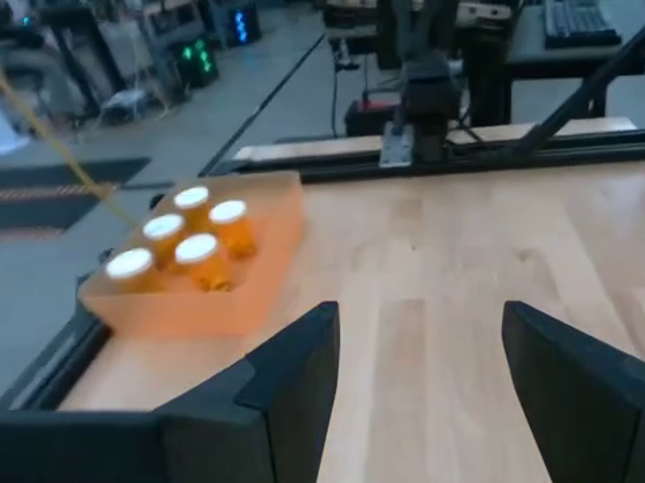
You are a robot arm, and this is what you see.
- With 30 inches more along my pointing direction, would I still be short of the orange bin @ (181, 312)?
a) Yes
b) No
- b
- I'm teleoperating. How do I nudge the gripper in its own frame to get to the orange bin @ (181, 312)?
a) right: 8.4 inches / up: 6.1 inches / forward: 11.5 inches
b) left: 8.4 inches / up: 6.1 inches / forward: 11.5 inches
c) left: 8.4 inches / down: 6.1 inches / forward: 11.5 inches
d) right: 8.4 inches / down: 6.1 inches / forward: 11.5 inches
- c
